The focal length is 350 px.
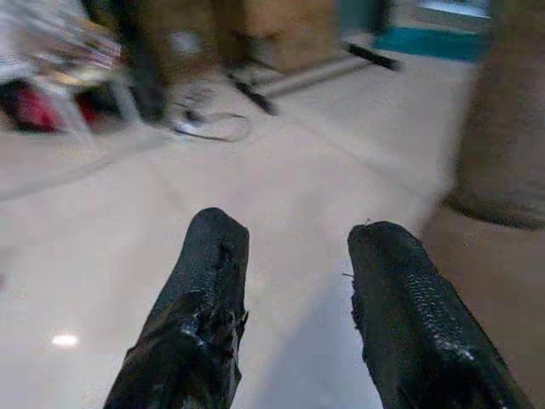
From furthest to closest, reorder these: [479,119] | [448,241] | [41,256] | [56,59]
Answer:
1. [56,59]
2. [41,256]
3. [448,241]
4. [479,119]

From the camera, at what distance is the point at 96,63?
3.832 feet

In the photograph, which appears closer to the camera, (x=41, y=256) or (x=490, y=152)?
(x=490, y=152)

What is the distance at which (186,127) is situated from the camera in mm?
1255

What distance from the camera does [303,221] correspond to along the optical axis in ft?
3.03

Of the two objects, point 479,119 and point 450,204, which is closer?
point 479,119

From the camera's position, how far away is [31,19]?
1018mm

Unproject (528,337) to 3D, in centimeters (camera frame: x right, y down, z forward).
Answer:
(22.0, 11.8, 30.1)

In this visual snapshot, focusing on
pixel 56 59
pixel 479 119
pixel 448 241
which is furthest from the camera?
pixel 56 59

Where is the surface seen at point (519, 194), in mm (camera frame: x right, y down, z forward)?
(257, -7, 364)

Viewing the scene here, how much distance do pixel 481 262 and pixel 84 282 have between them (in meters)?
0.87

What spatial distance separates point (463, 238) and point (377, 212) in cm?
51.6

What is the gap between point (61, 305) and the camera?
32.77 inches

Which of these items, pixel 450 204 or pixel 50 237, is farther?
pixel 50 237

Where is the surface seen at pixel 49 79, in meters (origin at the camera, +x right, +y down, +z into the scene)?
(-0.759, -0.410, 1.150)

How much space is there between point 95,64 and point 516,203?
1.27 metres

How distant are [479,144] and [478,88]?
0.06 m

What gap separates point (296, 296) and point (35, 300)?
0.65 meters

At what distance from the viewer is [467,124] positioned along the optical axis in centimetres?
36.6

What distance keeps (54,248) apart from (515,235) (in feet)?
3.45

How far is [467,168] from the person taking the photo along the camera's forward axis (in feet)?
1.25

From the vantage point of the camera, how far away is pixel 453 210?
0.45m

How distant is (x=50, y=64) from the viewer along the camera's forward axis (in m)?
1.12
